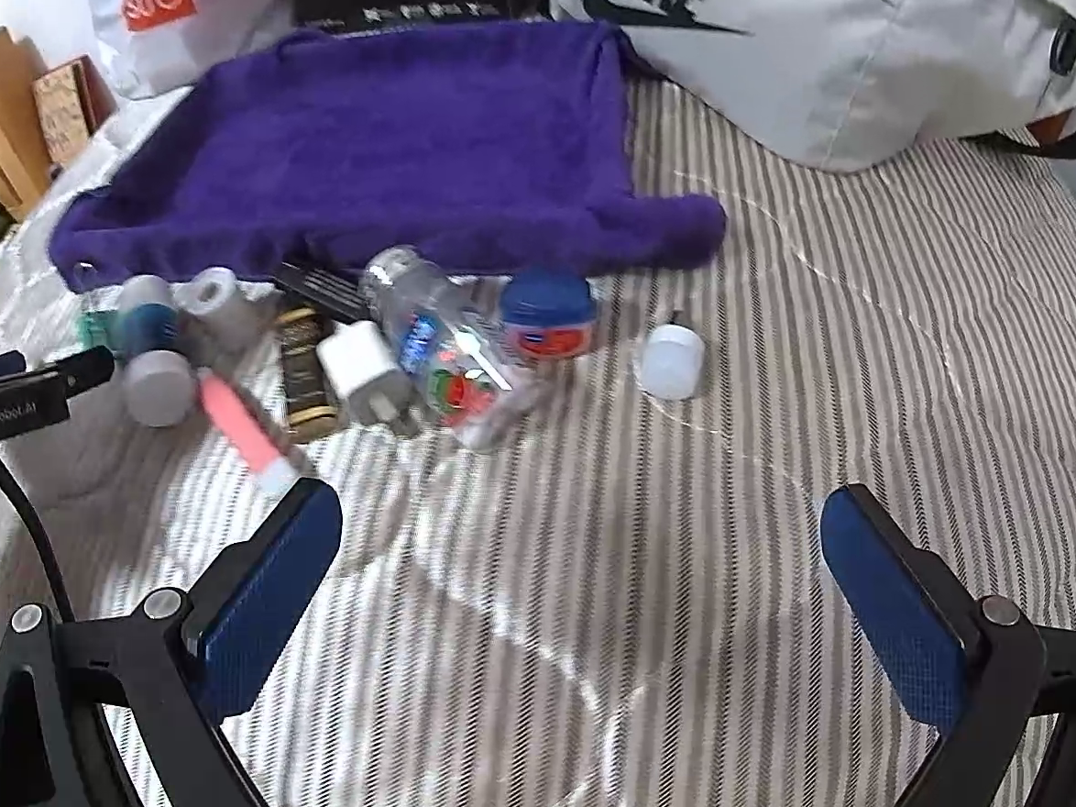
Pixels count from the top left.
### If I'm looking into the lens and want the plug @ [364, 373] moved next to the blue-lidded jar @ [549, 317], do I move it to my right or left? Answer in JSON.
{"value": "left"}

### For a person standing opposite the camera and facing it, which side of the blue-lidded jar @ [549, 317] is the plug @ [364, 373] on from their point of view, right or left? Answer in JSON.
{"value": "right"}

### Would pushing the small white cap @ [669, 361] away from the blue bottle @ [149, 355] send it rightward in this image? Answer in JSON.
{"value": "yes"}

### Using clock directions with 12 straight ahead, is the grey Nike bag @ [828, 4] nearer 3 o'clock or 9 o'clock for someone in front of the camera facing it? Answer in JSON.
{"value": "9 o'clock"}

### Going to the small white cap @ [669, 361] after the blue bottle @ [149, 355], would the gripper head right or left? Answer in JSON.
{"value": "right"}

